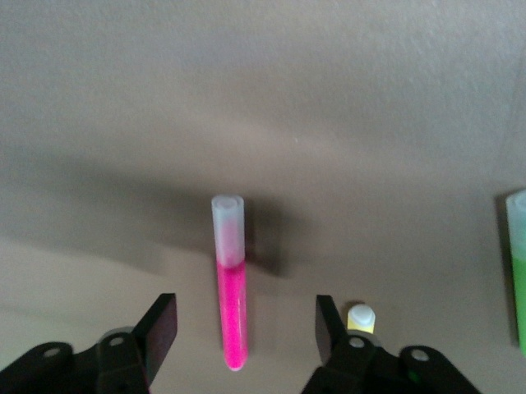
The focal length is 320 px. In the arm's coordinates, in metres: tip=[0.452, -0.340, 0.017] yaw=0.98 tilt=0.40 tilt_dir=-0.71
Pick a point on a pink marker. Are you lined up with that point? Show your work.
Pink marker: at (231, 284)
Going straight down, the gripper lands at: (249, 288)
Offset right in the image ≈ -0.009 m
Offset up in the image ≈ 0.010 m
Image right, in the arm's axes = (cos(yaw), sin(yaw)) = (cos(0.98), sin(0.98)) = (0.557, 0.830)
Image up, in the arm's axes = (-sin(yaw), cos(yaw)) = (-0.830, 0.557)
Move = offset right × image right + offset up × image up = -0.009 × (0.557, 0.830) + 0.010 × (-0.830, 0.557) = (-0.013, -0.002) m
New position = tip + move = (0.452, -0.340) + (-0.013, -0.002) = (0.439, -0.342) m
Length of the move = √((-0.013)² + (-0.002)²) = 0.013 m
Lined up (within 0.02 m)? 0.013 < 0.02, so yes
